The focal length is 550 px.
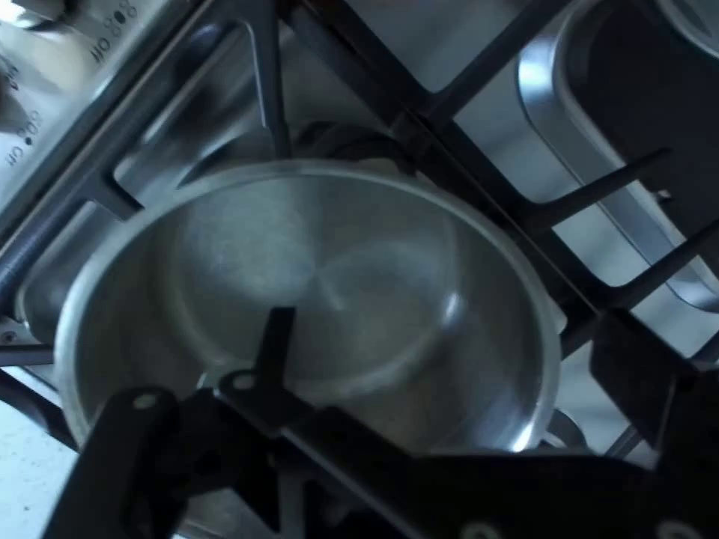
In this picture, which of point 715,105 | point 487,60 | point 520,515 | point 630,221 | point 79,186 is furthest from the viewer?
point 630,221

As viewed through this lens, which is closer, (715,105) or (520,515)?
(520,515)

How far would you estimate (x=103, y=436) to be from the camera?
0.315 ft

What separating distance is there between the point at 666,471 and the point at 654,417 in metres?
0.05

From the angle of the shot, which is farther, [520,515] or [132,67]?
[132,67]

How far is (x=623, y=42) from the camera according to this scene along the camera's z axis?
29.8 centimetres

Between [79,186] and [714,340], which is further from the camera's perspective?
[714,340]

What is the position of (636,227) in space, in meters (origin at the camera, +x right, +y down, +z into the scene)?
(0.179, -0.027, 0.364)

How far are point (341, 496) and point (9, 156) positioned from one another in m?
0.28

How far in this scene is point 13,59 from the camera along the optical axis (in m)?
0.27

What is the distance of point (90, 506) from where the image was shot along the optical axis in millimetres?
81

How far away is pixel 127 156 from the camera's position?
281 millimetres

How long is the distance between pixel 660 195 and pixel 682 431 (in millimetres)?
288

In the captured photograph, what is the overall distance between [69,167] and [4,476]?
0.24 meters

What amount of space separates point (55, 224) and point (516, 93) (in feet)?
0.89

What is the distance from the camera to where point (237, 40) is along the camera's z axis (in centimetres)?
26.1

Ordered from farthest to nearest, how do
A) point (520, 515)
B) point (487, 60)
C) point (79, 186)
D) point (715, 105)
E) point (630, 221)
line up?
point (630, 221), point (715, 105), point (79, 186), point (487, 60), point (520, 515)

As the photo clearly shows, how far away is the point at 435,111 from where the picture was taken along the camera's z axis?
0.25 meters

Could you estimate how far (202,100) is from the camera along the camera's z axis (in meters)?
0.27

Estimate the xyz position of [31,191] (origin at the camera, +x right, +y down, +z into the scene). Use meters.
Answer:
(-0.168, -0.040, 0.276)

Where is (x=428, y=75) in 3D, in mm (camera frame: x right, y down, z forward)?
(40, -115, 328)

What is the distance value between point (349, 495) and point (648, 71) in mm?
309

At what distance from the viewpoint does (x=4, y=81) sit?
0.882ft
